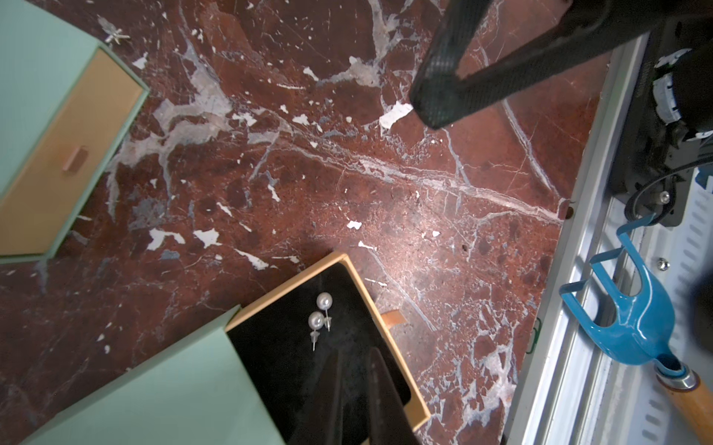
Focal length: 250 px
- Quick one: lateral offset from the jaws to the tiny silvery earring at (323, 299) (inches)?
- 0.6 in left
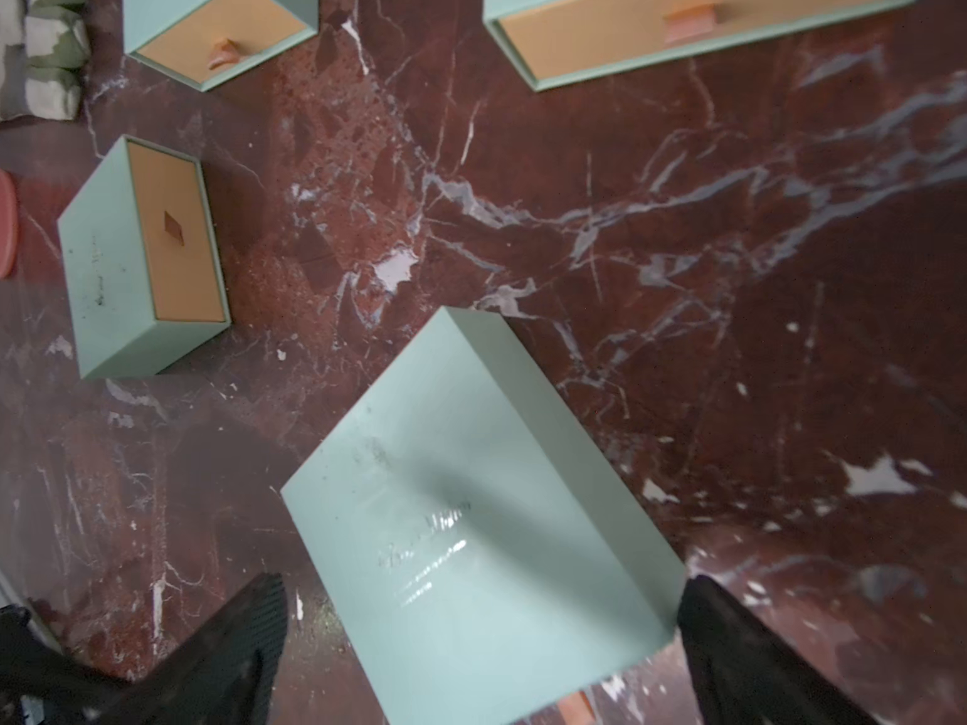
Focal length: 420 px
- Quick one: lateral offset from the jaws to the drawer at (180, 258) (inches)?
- 5.9 in left
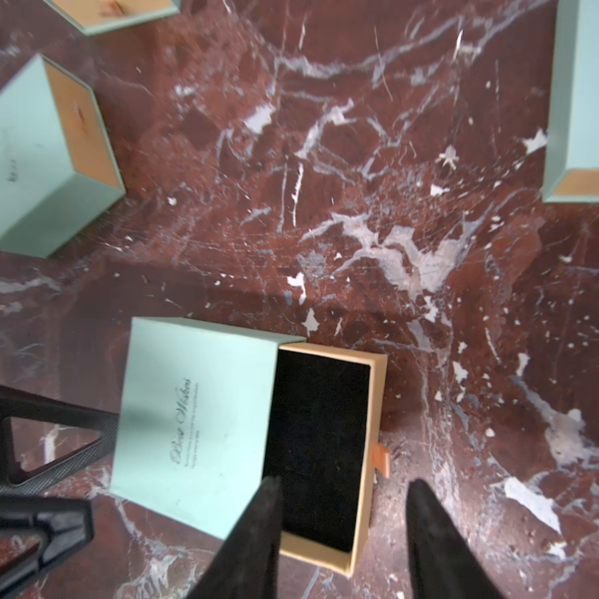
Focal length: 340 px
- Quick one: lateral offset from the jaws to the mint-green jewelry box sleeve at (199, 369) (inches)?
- 2.8 in left
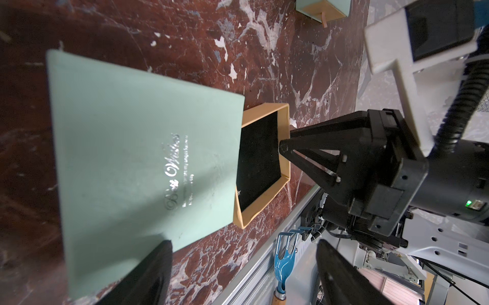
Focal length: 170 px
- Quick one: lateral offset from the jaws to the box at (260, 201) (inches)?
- 0.7 in right
